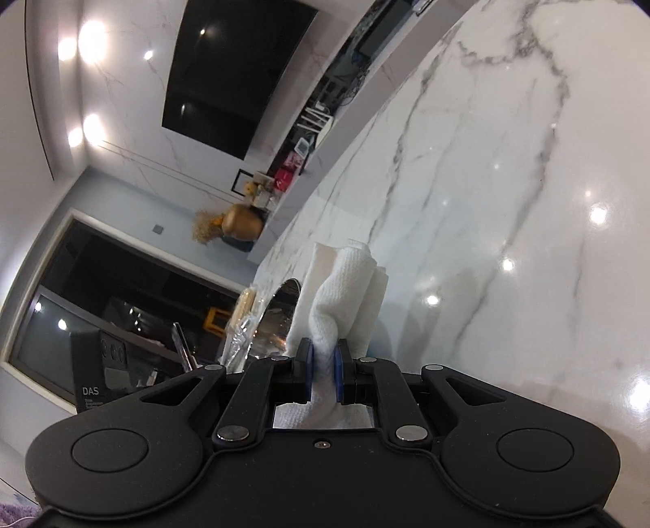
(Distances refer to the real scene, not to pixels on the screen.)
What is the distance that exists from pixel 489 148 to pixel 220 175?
8.463 ft

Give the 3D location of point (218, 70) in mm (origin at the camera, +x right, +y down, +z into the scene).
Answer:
(-635, -1241, 1455)

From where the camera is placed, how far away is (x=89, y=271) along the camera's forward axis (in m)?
2.71

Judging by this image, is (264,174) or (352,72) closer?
(352,72)

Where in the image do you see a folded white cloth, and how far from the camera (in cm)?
[345,293], 13.8 cm

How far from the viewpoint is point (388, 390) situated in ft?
0.26

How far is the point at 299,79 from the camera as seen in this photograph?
4.769ft

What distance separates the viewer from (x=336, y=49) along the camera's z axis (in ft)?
4.10

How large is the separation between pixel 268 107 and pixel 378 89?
0.81 meters

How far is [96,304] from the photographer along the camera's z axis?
9.005 feet

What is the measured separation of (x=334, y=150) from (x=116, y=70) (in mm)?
2045

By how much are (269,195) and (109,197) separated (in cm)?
210.0

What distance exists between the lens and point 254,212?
8.758ft

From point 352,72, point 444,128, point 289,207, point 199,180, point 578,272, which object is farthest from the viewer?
point 199,180

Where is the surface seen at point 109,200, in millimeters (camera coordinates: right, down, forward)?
(-2410, -838, 2734)

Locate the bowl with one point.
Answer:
[280,309]

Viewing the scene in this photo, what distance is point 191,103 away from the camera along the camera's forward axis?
5.551 ft

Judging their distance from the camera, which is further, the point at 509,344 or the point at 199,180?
the point at 199,180

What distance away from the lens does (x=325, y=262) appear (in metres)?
0.15
